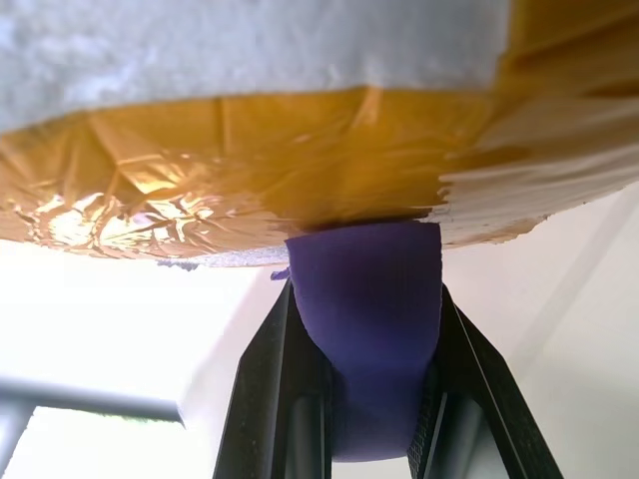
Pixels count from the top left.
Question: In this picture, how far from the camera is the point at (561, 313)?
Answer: ~0.270 m

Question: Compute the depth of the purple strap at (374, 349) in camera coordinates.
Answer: ~0.063 m

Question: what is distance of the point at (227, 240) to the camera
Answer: ~0.078 m

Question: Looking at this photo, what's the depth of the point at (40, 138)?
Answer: ~0.048 m

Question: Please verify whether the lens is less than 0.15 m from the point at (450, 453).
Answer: yes

